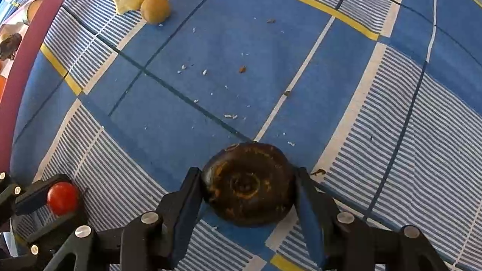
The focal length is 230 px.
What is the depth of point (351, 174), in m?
0.12
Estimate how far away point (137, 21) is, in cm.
17.2
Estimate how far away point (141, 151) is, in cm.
13.5
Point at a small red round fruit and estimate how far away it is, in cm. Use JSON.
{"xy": [63, 196], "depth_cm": 11.2}
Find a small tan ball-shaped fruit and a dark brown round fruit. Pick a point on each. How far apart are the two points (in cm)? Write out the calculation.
Small tan ball-shaped fruit: pixel (156, 11), depth ≈ 15.4 cm
Dark brown round fruit: pixel (248, 180), depth ≈ 10.4 cm
Difference across the image ≈ 12.7 cm
Depth difference = 15.4 - 10.4 = 5.0 cm
Total distance = √(difference across the image² + depth difference²) = √(12.7² + 5.0²) = 13.6 cm
